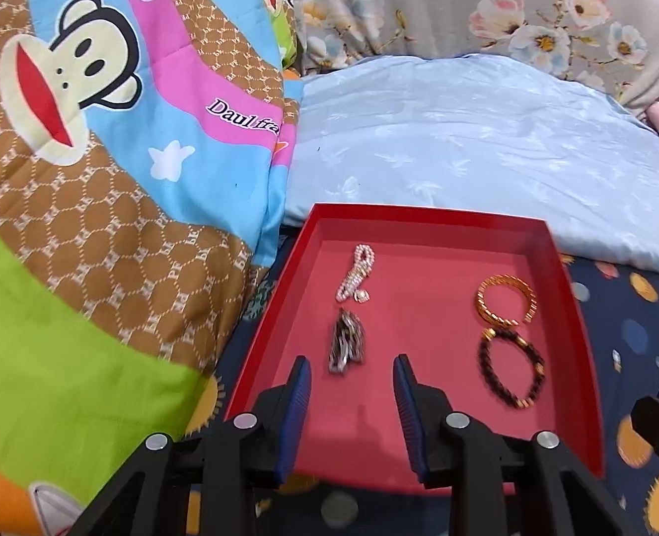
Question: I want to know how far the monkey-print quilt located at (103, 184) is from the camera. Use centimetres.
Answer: Approximately 21.9 cm.

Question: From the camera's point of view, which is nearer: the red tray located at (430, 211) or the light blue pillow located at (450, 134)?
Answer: The red tray.

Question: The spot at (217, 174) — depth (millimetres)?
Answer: Approximately 310 mm.

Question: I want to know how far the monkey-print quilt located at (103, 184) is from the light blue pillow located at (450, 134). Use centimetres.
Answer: Approximately 45.6 cm.

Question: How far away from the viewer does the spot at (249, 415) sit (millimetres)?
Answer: Approximately 78 mm.

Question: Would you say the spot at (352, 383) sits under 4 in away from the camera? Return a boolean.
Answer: False

